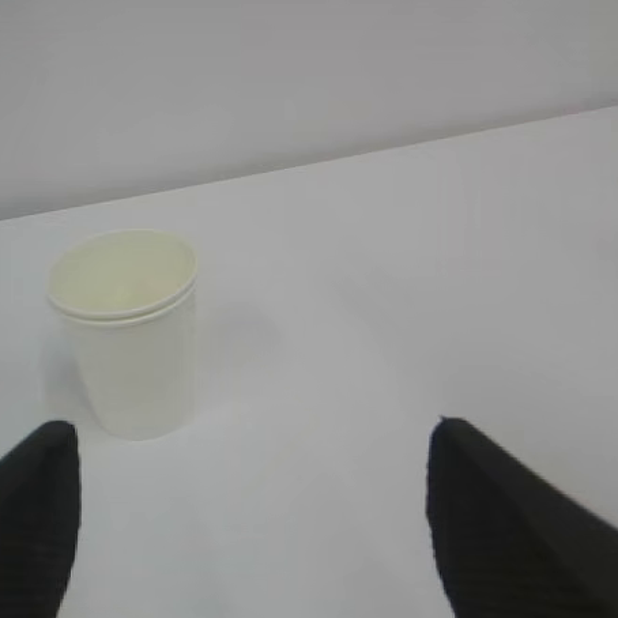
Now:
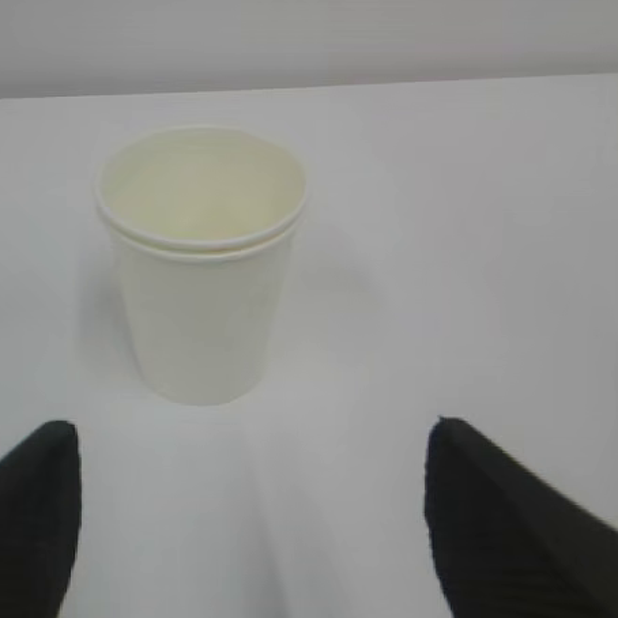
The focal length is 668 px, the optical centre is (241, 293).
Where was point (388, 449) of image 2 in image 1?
[294, 447]
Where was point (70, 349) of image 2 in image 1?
[40, 414]
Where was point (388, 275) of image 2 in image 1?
[286, 320]
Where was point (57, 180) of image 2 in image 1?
[12, 284]
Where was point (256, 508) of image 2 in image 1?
[198, 505]
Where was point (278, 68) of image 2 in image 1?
[185, 167]
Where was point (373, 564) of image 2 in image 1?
[287, 528]
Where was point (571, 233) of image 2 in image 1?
[425, 267]
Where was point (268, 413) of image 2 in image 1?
[201, 436]
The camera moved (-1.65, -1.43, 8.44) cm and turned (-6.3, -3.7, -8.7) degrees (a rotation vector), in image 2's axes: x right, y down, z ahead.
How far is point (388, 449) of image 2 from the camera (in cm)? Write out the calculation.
Match in image 1: (294, 447)
Lens distortion: small
Corrected for the turn = (294, 447) rotated by (6.3, 3.7, 8.7) degrees = (318, 382)
Parallax in x = 318 - 388 = -70 px
Pixels from centre = 318 - 241 = 77 px
Depth = (focal length * move right - pixels from centre * move ahead) / parallax = (668 * (-1.65) - 77 * 8.44) / (-70) = (-1102.2 - 649.88) / (-70) = -1752.08 / (-70) = 25.0 cm
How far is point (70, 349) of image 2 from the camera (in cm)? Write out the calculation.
Match in image 1: (40, 414)
Lens distortion: small
Corrected for the turn = (40, 414) rotated by (6.3, 3.7, 8.7) degrees = (78, 311)
Parallax in y = 311 - 349 = -38 px
Pixels from centre = 311 - 293 = 18 px
Depth = (focal length * move down - pixels from centre * move ahead) / parallax = (668 * (-1.43) - 18 * 8.44) / (-38) = (-955.24 - 151.92) / (-38) = -1107.16 / (-38) = 29.1 cm
